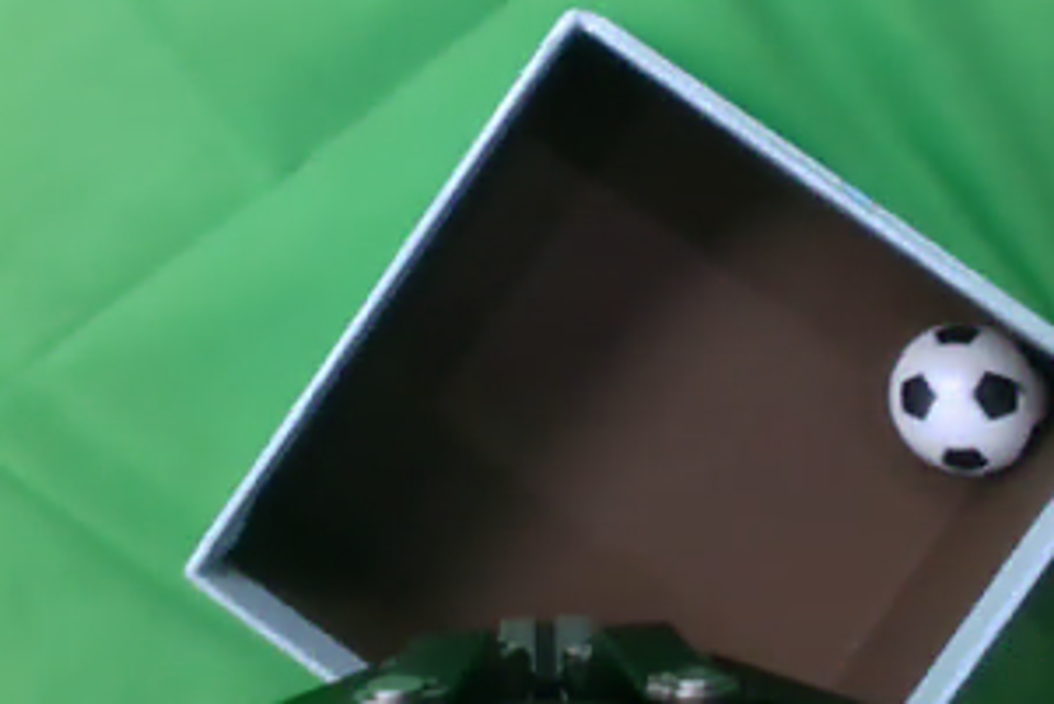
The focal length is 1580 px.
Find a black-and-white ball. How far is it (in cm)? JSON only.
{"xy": [964, 380], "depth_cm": 35.7}
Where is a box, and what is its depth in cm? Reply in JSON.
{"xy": [583, 443], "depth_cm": 39.8}
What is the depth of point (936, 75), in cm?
39.2
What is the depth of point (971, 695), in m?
0.392
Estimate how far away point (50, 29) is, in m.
0.413
